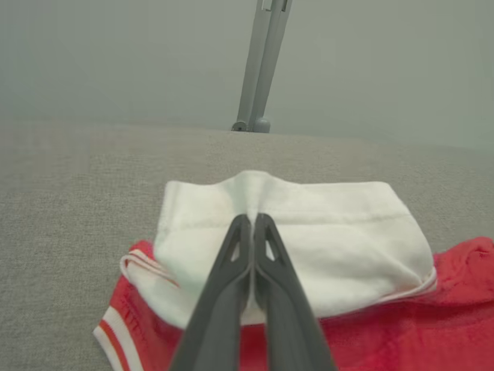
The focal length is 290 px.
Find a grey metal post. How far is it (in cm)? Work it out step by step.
Pixel: (262, 61)
Opposite edges: (245, 62), (275, 67)
Apparent size = √((275 - 245)² + (67 - 62)²) = 30 px
True size ≈ 6.7 cm
Distance = focal length × true size / apparent size = 290 × 6.7 / 30 = 64.8 cm
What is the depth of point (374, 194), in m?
0.127
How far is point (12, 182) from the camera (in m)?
0.235
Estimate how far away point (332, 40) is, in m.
0.616
